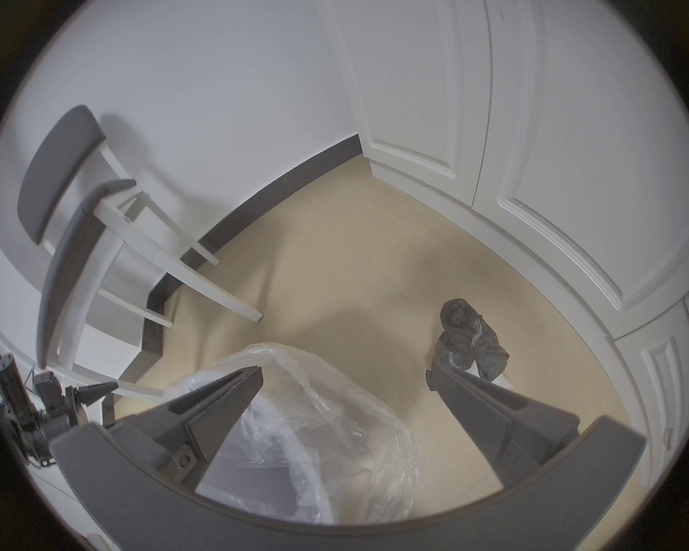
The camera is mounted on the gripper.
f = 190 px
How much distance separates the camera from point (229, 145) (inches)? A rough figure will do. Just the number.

19

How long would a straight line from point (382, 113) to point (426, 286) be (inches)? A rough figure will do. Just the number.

17

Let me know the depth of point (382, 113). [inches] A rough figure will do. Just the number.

14

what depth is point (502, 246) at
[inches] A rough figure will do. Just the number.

13

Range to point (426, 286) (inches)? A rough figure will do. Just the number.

15

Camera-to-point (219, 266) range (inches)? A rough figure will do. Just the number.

25

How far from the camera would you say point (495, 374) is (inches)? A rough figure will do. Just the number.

6

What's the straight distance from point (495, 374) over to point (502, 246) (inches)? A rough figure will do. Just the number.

12

